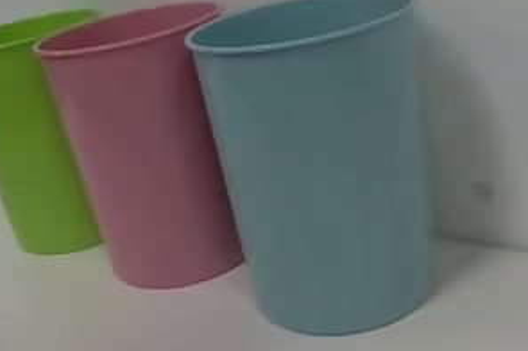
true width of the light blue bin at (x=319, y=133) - 5.5 inches
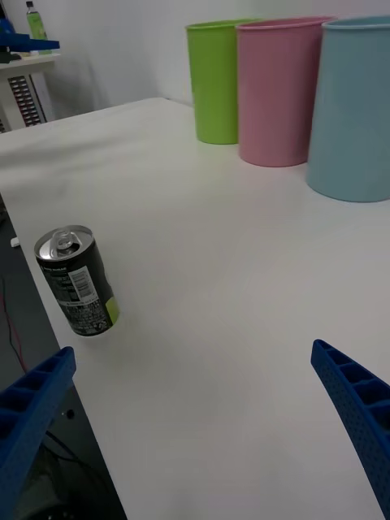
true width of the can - 1.9 inches
